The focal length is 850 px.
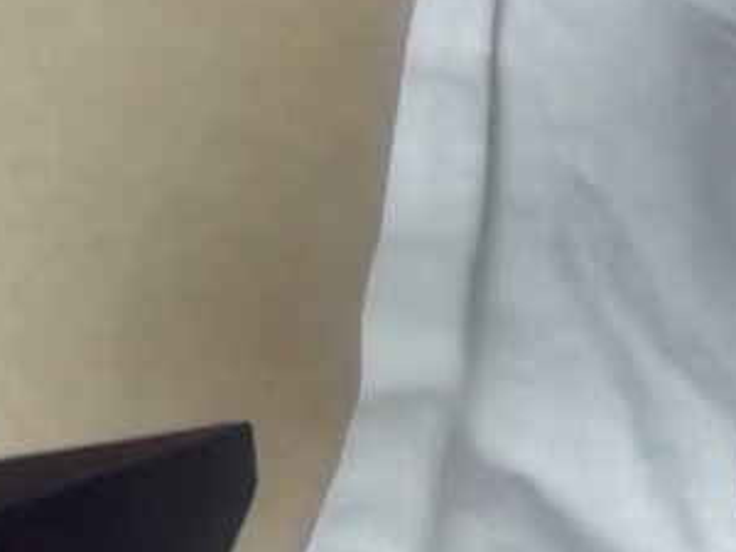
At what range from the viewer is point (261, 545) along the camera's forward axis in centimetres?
14.2

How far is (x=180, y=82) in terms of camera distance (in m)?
0.171

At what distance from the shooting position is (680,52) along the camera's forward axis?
195 millimetres

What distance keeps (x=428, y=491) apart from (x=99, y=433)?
5.9cm

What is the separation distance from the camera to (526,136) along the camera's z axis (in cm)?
18.0

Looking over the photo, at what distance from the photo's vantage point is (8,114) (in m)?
0.161

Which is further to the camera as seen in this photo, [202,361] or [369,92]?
[369,92]

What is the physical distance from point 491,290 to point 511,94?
4.6 centimetres

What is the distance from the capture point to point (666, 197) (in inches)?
7.18

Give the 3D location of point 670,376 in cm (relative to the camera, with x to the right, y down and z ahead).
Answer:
(6.2, 2.1, 16.6)

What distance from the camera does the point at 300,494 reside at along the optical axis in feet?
0.482

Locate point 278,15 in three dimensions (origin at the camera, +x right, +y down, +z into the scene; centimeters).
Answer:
(-2.1, -5.7, 18.2)

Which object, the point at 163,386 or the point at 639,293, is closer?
the point at 163,386

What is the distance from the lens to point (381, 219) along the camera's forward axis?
16.9cm

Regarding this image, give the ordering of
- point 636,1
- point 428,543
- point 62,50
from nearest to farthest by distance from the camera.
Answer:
1. point 428,543
2. point 62,50
3. point 636,1

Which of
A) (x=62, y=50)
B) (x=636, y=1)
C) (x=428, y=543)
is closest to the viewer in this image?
(x=428, y=543)

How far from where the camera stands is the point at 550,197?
0.177 metres

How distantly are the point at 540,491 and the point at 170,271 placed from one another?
3.14 inches

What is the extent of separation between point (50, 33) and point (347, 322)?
8.9cm

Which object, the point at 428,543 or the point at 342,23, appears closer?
the point at 428,543

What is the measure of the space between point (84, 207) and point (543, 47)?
0.107 meters

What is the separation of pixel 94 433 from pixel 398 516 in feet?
0.181

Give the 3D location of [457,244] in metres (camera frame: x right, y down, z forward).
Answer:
(0.017, -0.006, 0.161)
